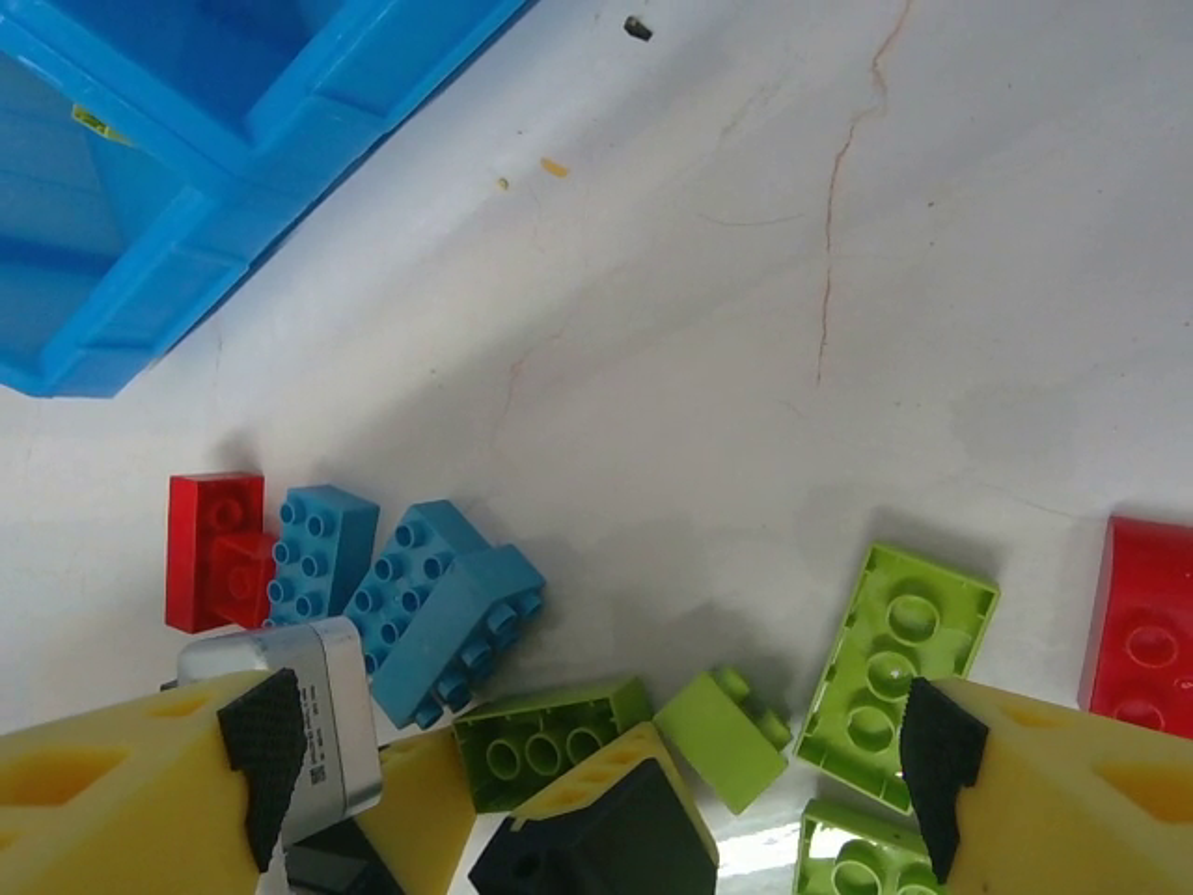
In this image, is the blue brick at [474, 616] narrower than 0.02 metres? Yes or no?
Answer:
no
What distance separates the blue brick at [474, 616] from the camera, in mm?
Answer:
I'd estimate 232 millimetres.
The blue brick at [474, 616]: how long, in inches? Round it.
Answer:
I make the blue brick at [474, 616] about 3 inches.
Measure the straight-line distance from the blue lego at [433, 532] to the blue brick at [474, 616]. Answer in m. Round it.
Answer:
It comes to 0.03 metres.
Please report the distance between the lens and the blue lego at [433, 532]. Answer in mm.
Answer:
Close to 249 millimetres.
